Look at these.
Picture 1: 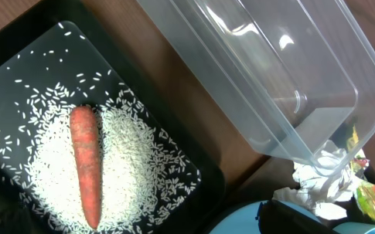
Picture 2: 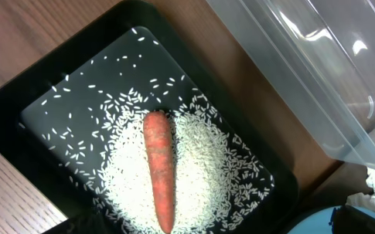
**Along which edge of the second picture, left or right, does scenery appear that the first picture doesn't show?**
left

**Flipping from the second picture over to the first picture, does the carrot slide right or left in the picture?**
left

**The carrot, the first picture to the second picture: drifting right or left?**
right

